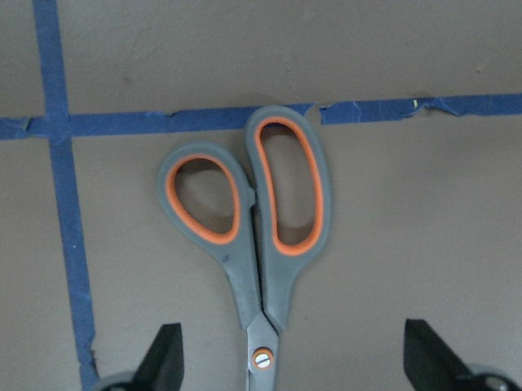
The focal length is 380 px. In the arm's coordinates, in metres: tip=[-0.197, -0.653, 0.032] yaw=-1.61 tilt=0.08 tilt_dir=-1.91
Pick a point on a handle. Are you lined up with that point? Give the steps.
Handle: at (283, 260)
Where the gripper would land: (284, 311)
Gap right in the image ≈ 0.000 m
Gap up in the image ≈ 0.026 m
Image right, in the arm's axes = (cos(yaw), sin(yaw)) = (cos(-1.61), sin(-1.61)) = (-0.039, -0.999)
Image up, in the arm's axes = (-sin(yaw), cos(yaw)) = (0.999, -0.039)
Move = gap right × image right + gap up × image up = 0.000 × (-0.039, -0.999) + 0.026 × (0.999, -0.039) = (0.026, -0.001) m
New position = tip + move = (-0.197, -0.653) + (0.026, -0.001) = (-0.171, -0.654) m
Length of the move = √(0.026² + (-0.001)²) = 0.026 m
Lined up (within 0.02 m)? 0.026 ≥ 0.02, so no
